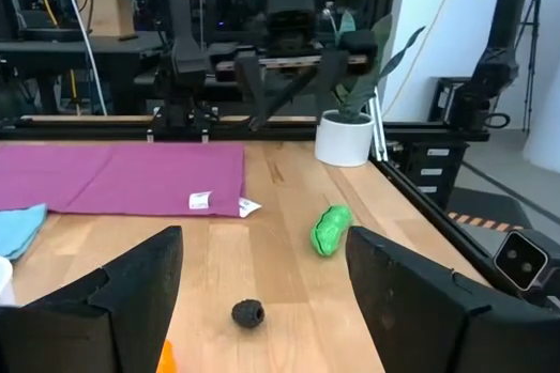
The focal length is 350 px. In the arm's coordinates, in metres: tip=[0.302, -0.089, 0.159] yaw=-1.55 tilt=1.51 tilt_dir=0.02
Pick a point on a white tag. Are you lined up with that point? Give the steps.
White tag: at (200, 202)
Spot straight below the gripper: below the picture
Offset right in the picture: about -0.050 m
Offset up in the picture: about 0.313 m
Picture right, in the arm's axes = (cos(yaw), sin(yaw)) = (cos(-1.55), sin(-1.55)) = (0.021, -1.000)
Picture up, in the arm's axes = (-sin(yaw), cos(yaw)) = (1.000, 0.021)
Move = offset right * picture right + offset up * picture up = -0.050 * (0.021, -1.000) + 0.313 * (1.000, 0.021) = (0.312, 0.057) m
New position = tip + move = (0.302, -0.089) + (0.312, 0.057) = (0.614, -0.032) m
Distance to move = sqrt(0.312^2 + 0.057^2) = 0.317 m
Lined up (within 0.02 m)? 0.317 >= 0.02, so no
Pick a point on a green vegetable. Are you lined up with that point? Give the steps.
Green vegetable: at (329, 229)
Spot straight below the gripper: below the picture
Offset right in the picture: about 0.097 m
Offset up in the picture: about 0.236 m
Picture right, in the arm's axes = (cos(yaw), sin(yaw)) = (cos(-1.55), sin(-1.55)) = (0.021, -1.000)
Picture up, in the arm's axes = (-sin(yaw), cos(yaw)) = (1.000, 0.021)
Move = offset right * picture right + offset up * picture up = 0.097 * (0.021, -1.000) + 0.236 * (1.000, 0.021) = (0.238, -0.092) m
New position = tip + move = (0.302, -0.089) + (0.238, -0.092) = (0.540, -0.181) m
Distance to move = sqrt(0.238^2 + (-0.092)^2) = 0.255 m
Lined up (within 0.02 m)? 0.255 >= 0.02, so no
